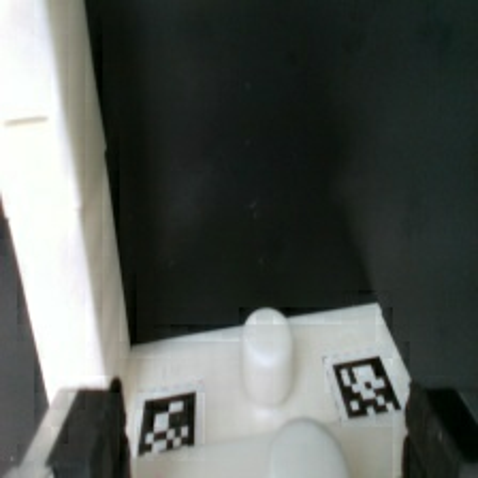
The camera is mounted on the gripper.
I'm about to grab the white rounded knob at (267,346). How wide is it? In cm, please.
roughly 2 cm
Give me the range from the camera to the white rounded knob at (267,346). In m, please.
roughly 0.13 m
